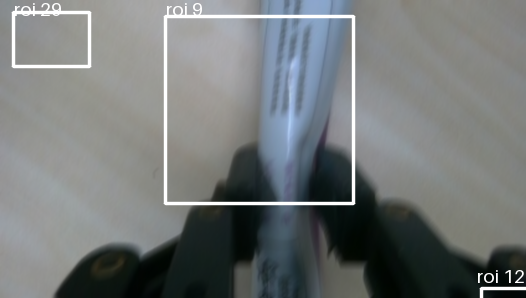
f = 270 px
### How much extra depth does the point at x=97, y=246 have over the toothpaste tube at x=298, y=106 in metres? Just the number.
0.038

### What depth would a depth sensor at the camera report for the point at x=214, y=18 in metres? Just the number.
0.126

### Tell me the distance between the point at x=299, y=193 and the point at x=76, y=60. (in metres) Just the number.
0.118

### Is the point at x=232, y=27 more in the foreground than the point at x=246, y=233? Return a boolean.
False

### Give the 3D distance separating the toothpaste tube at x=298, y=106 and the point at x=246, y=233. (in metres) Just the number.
0.041

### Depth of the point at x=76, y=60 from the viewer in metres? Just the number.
0.123

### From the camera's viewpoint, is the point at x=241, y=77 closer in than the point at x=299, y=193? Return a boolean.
False

